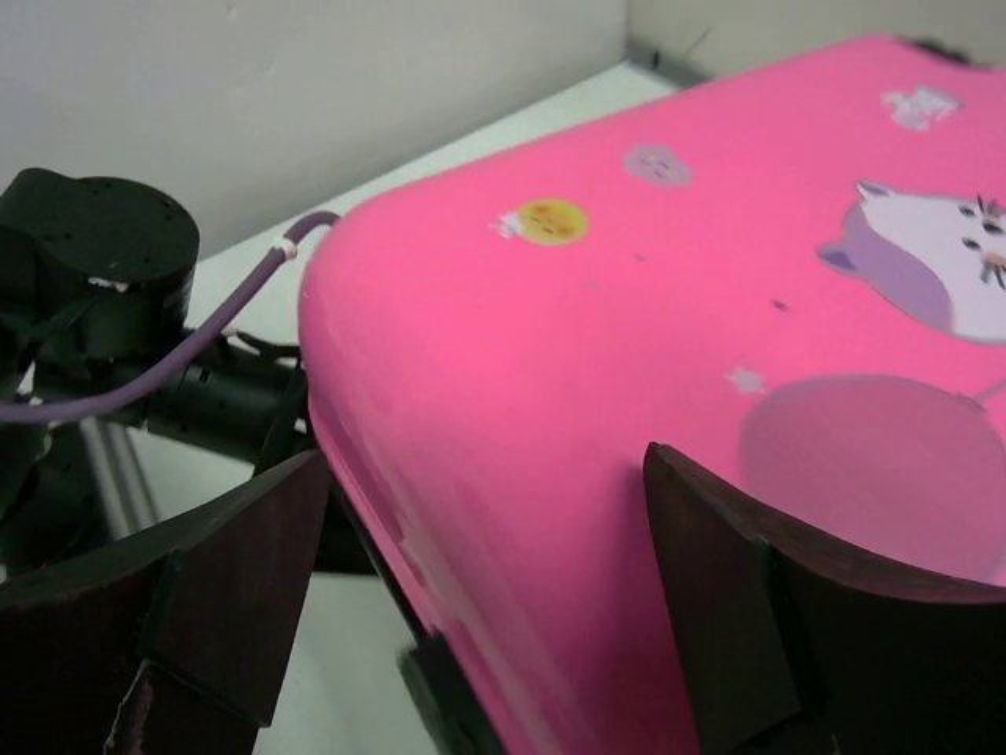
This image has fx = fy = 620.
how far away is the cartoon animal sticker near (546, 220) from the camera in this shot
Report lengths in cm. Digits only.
20.9

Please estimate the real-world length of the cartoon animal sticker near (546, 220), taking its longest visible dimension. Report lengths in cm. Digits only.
2.9

